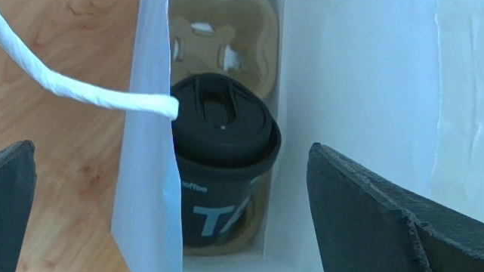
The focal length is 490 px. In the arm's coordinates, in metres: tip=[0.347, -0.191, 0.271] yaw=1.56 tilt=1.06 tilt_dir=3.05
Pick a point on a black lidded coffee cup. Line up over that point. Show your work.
Black lidded coffee cup: pixel (226, 149)
Where the gripper would land: (170, 159)
Gap right in the picture ~ 0.052 m
Gap up in the picture ~ 0.013 m
Picture right, in the arm's axes = (cos(yaw), sin(yaw)) = (cos(1.56), sin(1.56)) = (0.011, 1.000)
Picture up, in the arm's axes = (-sin(yaw), cos(yaw)) = (-1.000, 0.011)
Move = gap right * picture right + gap up * picture up = 0.052 * (0.011, 1.000) + 0.013 * (-1.000, 0.011) = (-0.012, 0.052) m
New position = tip + move = (0.347, -0.191) + (-0.012, 0.052) = (0.335, -0.139) m
Distance to move = sqrt((-0.012)**2 + 0.052**2) = 0.053 m
Already lined up (within 0.02 m)? 0.053 >= 0.02, so no
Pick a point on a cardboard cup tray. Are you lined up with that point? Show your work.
Cardboard cup tray: pixel (227, 24)
Where the gripper would land: (170, 159)
Gap right in the picture ~ 0.082 m
Gap up in the picture ~ 0.128 m
Picture right, in the arm's axes = (cos(yaw), sin(yaw)) = (cos(1.56), sin(1.56)) = (0.011, 1.000)
Picture up, in the arm's axes = (-sin(yaw), cos(yaw)) = (-1.000, 0.011)
Move = gap right * picture right + gap up * picture up = 0.082 * (0.011, 1.000) + 0.128 * (-1.000, 0.011) = (-0.127, 0.083) m
New position = tip + move = (0.347, -0.191) + (-0.127, 0.083) = (0.220, -0.108) m
Distance to move = sqrt((-0.127)**2 + 0.083**2) = 0.152 m
Lined up (within 0.02 m)? 0.152 >= 0.02, so no
